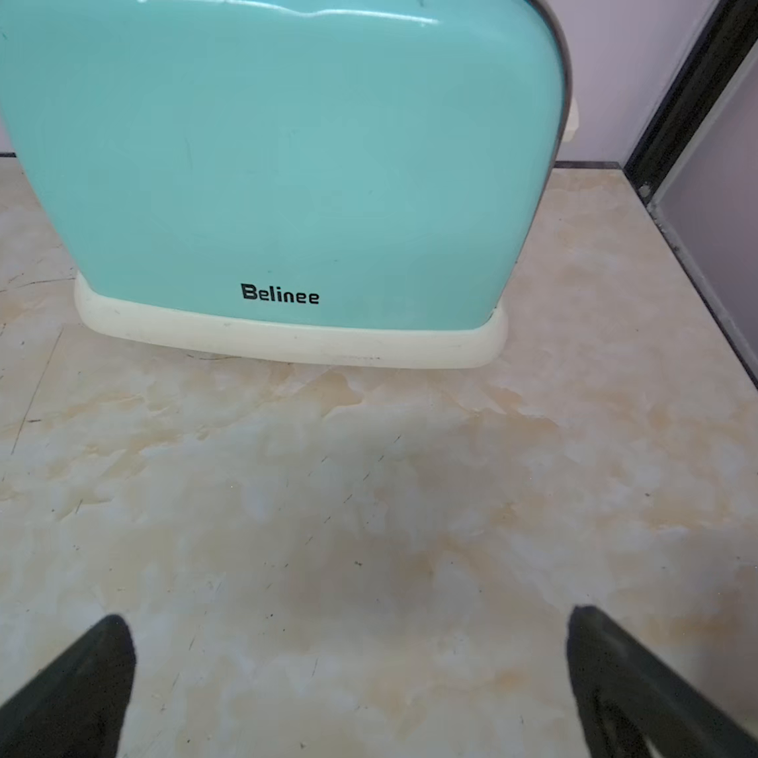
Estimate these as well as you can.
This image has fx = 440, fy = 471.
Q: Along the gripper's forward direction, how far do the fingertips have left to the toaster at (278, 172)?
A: 153 millimeters
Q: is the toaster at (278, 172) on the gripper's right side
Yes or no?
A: no
